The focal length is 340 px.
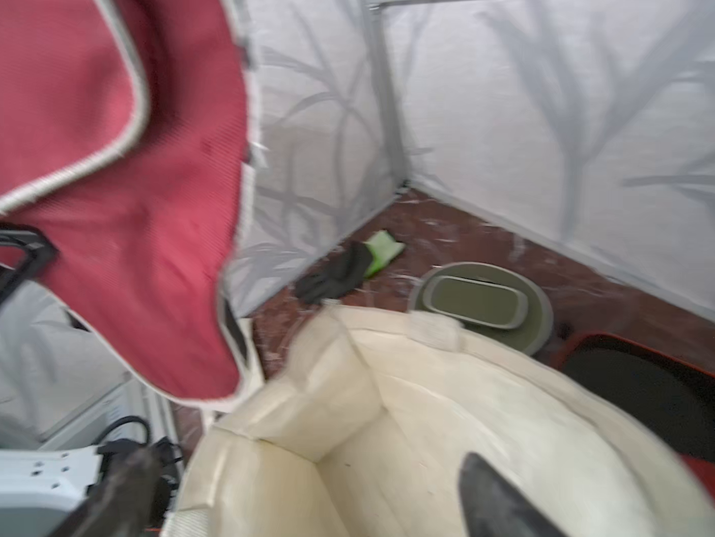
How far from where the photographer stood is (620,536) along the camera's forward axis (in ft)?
0.692

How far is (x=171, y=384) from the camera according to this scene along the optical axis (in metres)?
0.217

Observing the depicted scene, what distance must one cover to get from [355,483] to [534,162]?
1.810 feet

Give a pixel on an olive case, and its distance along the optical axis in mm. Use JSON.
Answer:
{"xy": [480, 296], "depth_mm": 600}

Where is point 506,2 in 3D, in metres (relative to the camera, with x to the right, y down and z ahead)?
(0.199, -0.341, 0.513)

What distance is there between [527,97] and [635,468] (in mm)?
509

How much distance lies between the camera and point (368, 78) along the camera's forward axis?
2.484 feet

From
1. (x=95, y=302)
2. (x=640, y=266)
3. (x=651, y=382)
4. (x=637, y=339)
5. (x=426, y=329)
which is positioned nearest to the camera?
(x=95, y=302)

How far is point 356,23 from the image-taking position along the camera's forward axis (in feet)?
2.255

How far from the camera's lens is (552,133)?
58.1 centimetres

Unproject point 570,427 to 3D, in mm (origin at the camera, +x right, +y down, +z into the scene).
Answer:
(142, 102, 261)

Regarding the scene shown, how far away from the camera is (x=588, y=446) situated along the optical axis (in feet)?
0.808

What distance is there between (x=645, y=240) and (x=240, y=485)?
62.2cm

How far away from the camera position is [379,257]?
0.736 meters

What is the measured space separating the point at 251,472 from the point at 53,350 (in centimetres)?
60.4

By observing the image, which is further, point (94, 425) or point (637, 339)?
point (94, 425)

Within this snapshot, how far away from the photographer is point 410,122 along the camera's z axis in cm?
79.9

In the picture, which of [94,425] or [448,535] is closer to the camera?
[448,535]
